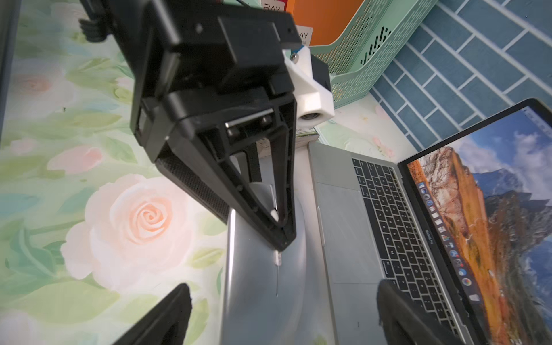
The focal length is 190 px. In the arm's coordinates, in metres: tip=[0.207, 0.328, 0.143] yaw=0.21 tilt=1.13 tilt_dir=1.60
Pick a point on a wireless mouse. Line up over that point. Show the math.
Wireless mouse: at (263, 284)
Where the gripper would land: (266, 294)
Offset right in the picture: about -0.003 m
Offset up in the picture: about 0.005 m
Picture right, in the arm's axes = (cos(yaw), sin(yaw)) = (cos(0.21), sin(0.21)) = (0.978, 0.208)
Picture up, in the arm's axes = (-sin(yaw), cos(yaw)) = (-0.208, 0.978)
Move = offset right * picture right + offset up * picture up = -0.003 * (0.978, 0.208) + 0.005 * (-0.208, 0.978) = (-0.004, 0.004) m
Goal = tip + move = (0.207, 0.328) + (-0.004, 0.004) = (0.203, 0.332) m
Distance to move = sqrt((-0.004)^2 + 0.004^2) = 0.006 m
Lined up before moving (within 0.02 m)? 0.006 < 0.02, so yes
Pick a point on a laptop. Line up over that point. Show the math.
Laptop: at (343, 209)
Where the gripper would land: (266, 294)
Offset right in the picture: about 0.155 m
Offset up in the picture: about 0.129 m
Picture right, in the arm's axes = (cos(yaw), sin(yaw)) = (cos(0.21), sin(0.21)) = (0.978, 0.208)
Picture up, in the arm's axes = (-sin(yaw), cos(yaw)) = (-0.208, 0.978)
Move = offset right * picture right + offset up * picture up = 0.155 * (0.978, 0.208) + 0.129 * (-0.208, 0.978) = (0.125, 0.158) m
Goal = tip + move = (0.207, 0.328) + (0.125, 0.158) = (0.332, 0.486) m
Distance to move = sqrt(0.125^2 + 0.158^2) = 0.201 m
Lined up before moving (within 0.02 m)? 0.201 >= 0.02, so no
